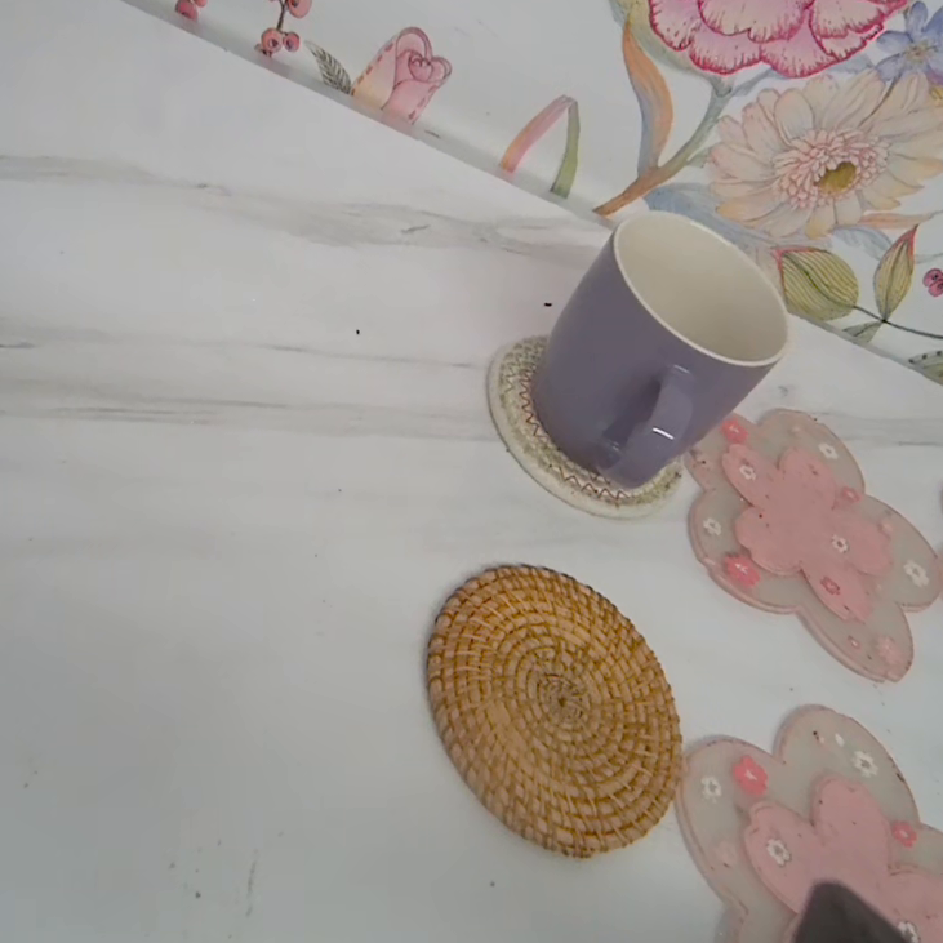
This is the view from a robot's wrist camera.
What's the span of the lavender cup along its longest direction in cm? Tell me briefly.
11.6 cm.

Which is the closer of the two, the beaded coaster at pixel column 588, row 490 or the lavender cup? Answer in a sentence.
The lavender cup is nearer.

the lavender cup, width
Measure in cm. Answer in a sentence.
It's about 8.1 cm across.

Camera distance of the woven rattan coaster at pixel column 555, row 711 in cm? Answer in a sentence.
The woven rattan coaster at pixel column 555, row 711 sits about 33.2 cm away.

